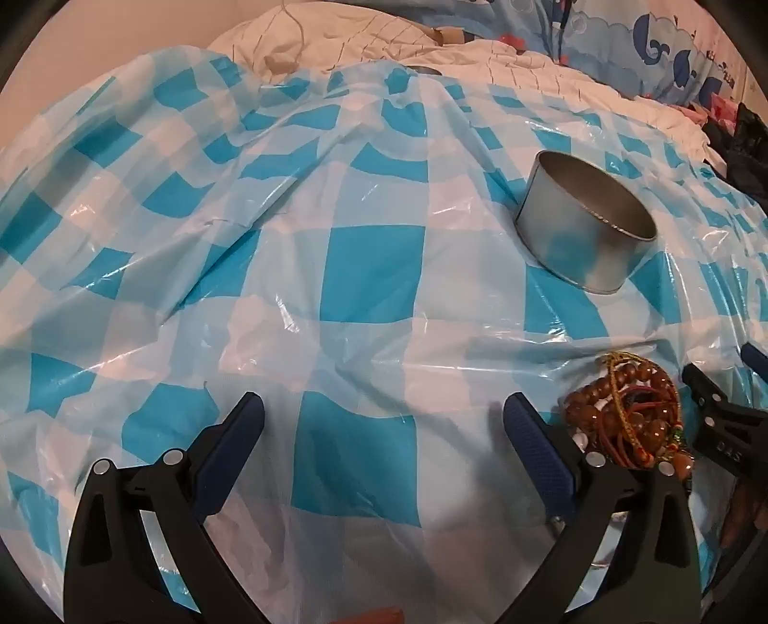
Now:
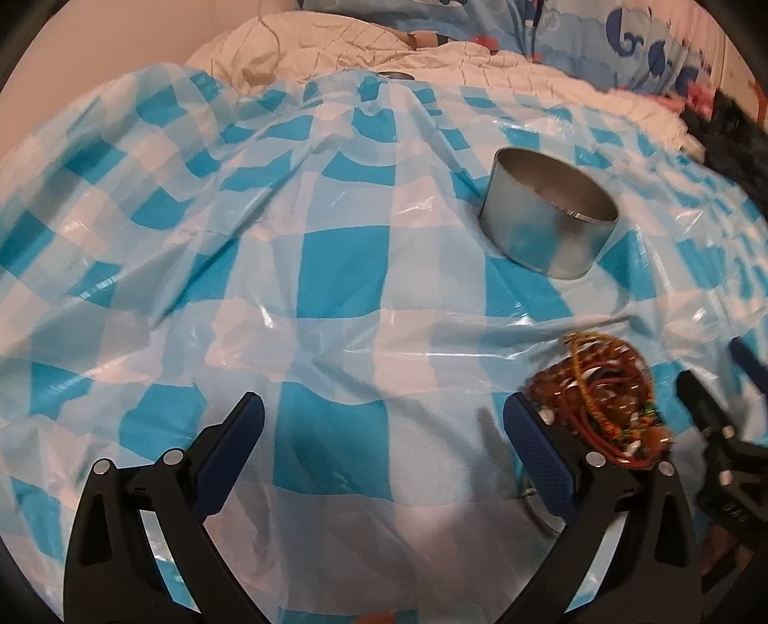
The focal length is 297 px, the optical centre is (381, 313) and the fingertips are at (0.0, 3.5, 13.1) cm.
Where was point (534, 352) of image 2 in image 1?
[567, 370]
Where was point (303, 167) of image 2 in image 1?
[330, 157]
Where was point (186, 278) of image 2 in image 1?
[199, 271]
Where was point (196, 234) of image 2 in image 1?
[212, 224]
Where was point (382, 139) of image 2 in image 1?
[413, 133]
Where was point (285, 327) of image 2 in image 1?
[306, 330]
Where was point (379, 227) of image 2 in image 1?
[413, 227]
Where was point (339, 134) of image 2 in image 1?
[369, 124]
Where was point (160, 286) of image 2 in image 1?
[170, 278]
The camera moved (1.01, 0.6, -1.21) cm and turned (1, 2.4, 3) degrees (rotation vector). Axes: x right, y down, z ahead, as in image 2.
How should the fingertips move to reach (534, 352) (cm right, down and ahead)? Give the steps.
Match in image 1: (567, 370)
Lens distortion: too large to triangulate
Depth by eye ≈ 14.8 cm
Right of the camera ≈ 8.5 cm
Down from the camera ≈ 2.2 cm
Offset = (right, down, depth) − fingertips = (8.5, 2.2, 14.8) − (0.0, 3.5, 13.1) = (8.5, -1.3, 1.7) cm
Between the fingers? no
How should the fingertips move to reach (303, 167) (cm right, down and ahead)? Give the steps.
Match in image 1: (330, 157)
Lens distortion: too large to triangulate
Depth by eye ≈ 20.5 cm
Right of the camera ≈ -6.1 cm
Down from the camera ≈ -11.4 cm
Offset = (right, down, depth) − fingertips = (-6.1, -11.4, 20.5) − (0.0, 3.5, 13.1) = (-6.1, -14.9, 7.4) cm
Between the fingers? no
